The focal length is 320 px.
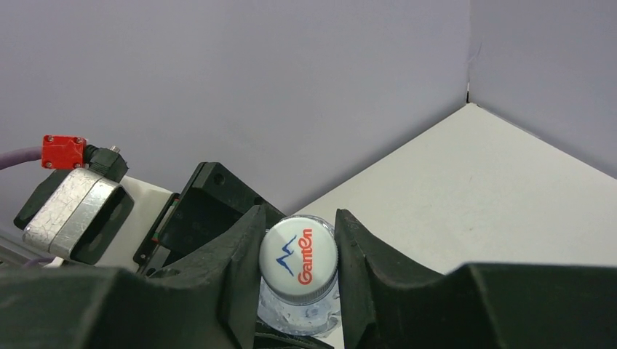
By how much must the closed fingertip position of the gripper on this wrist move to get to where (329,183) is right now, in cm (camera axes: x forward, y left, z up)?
(67.9, -6.3, -0.6)

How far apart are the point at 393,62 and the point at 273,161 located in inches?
13.48

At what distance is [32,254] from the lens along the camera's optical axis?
571mm

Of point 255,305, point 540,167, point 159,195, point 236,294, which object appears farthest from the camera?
point 540,167

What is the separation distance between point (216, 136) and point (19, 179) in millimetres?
320

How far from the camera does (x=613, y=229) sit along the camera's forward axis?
22.07 inches

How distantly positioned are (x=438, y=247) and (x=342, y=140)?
318 mm

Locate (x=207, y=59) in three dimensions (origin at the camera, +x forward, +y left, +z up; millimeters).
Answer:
(521, 163, 191)

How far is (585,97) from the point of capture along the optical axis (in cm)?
58.9

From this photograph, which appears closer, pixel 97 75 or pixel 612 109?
pixel 97 75

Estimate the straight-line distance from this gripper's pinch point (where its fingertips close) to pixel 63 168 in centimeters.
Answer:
12.9

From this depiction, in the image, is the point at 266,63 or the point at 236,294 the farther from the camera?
the point at 266,63

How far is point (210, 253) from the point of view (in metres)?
0.09

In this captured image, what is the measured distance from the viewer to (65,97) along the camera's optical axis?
1.525ft

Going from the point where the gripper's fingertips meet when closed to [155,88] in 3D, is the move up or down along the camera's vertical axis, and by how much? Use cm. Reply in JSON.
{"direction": "up", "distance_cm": 15.8}

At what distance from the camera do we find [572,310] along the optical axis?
0.03 metres

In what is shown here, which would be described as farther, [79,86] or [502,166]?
[502,166]

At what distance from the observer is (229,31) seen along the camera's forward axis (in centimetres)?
51.2

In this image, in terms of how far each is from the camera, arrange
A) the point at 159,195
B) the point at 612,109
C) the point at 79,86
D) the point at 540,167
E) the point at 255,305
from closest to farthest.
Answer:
the point at 255,305 → the point at 159,195 → the point at 79,86 → the point at 612,109 → the point at 540,167

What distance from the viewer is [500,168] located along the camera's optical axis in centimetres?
71.3

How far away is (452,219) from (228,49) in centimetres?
55.9

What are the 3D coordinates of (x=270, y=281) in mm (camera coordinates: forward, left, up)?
(116, 13, -40)

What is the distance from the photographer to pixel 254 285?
11.1 cm

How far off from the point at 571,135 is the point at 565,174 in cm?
8.3

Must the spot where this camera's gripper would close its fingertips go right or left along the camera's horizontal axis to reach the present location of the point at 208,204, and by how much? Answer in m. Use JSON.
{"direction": "left", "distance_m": 0.062}

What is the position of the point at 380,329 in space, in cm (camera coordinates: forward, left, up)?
(6.3, -1.5, -3.1)

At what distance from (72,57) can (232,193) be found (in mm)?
404
